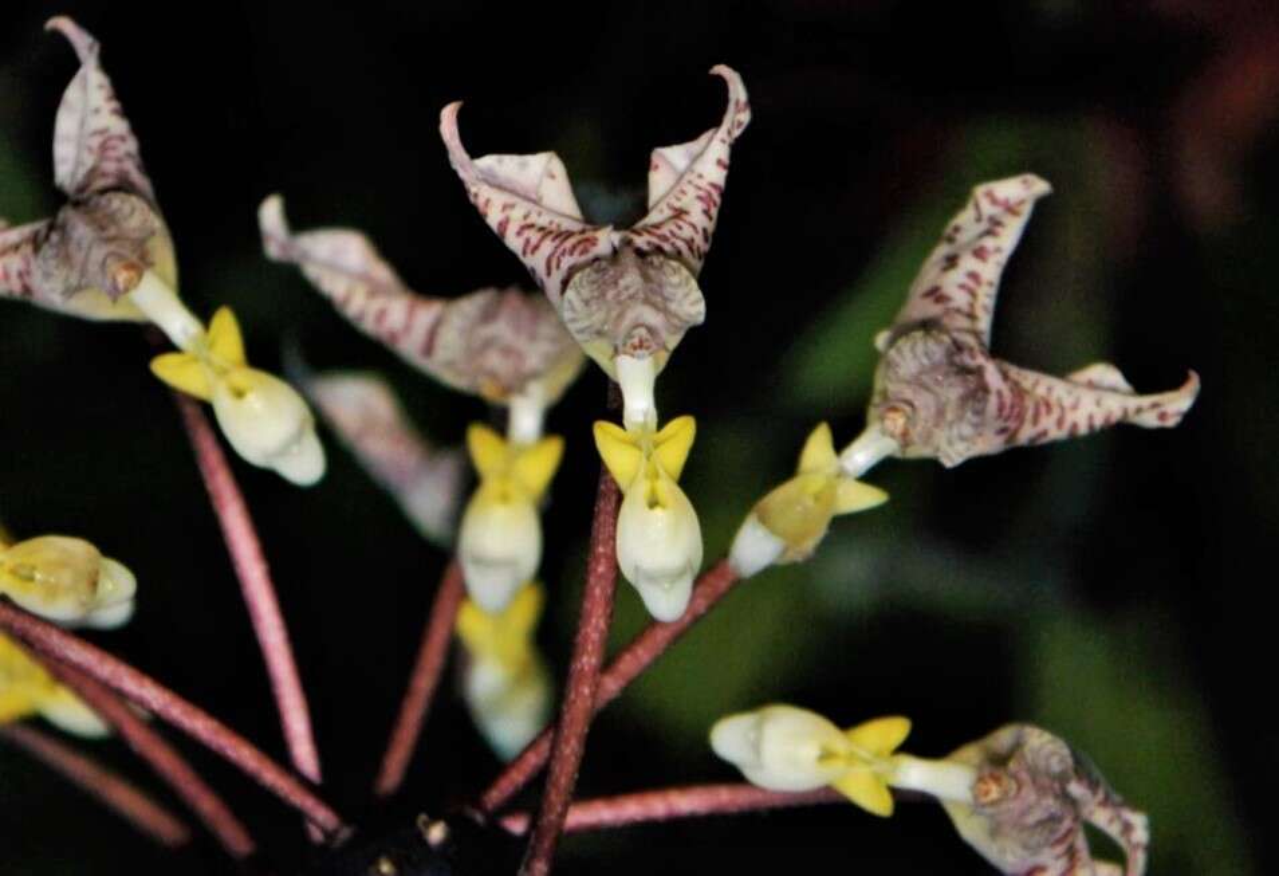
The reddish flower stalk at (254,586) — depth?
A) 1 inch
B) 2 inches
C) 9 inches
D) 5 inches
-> D
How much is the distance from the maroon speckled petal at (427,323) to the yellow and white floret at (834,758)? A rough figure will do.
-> 1 inch.
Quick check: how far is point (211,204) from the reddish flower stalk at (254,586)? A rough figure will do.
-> 1 inch.
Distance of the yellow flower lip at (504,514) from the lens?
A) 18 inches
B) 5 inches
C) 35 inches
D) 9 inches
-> B
